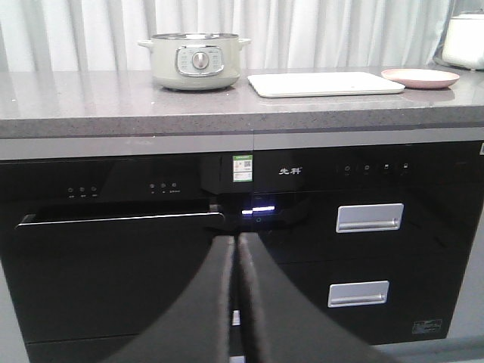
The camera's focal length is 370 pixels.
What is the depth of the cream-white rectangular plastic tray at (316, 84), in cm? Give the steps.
Physical size ≈ 38.2 cm
Opposite edges: (253, 86), (394, 82)
Size in pixels = √((394 - 253)² + (86 - 82)²) = 141 px
Distance from the camera = focal length · physical size / size in pixels = 370 · 38.2 / 141 = 100.2 cm
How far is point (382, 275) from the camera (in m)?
1.00
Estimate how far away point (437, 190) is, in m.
0.92
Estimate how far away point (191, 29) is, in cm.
132.3
